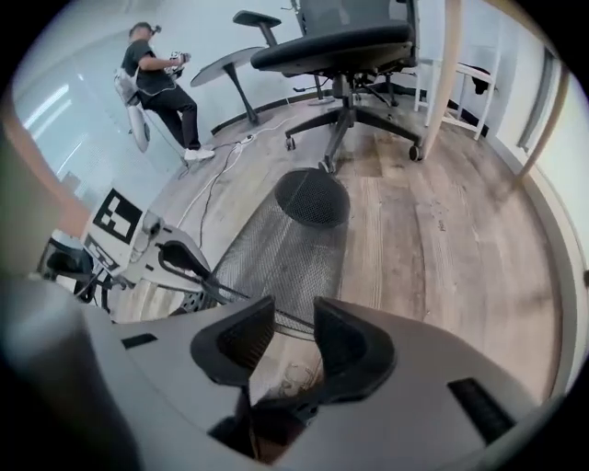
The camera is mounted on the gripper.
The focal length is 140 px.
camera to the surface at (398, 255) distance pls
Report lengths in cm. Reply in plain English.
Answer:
I'd estimate 30.2 centimeters.
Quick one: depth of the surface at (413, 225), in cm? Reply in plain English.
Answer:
32.4 centimeters, roughly.
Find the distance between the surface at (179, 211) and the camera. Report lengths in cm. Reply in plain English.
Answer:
Roughly 77.2 centimeters.
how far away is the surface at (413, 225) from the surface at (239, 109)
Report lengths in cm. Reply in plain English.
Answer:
Close to 258.5 centimeters.
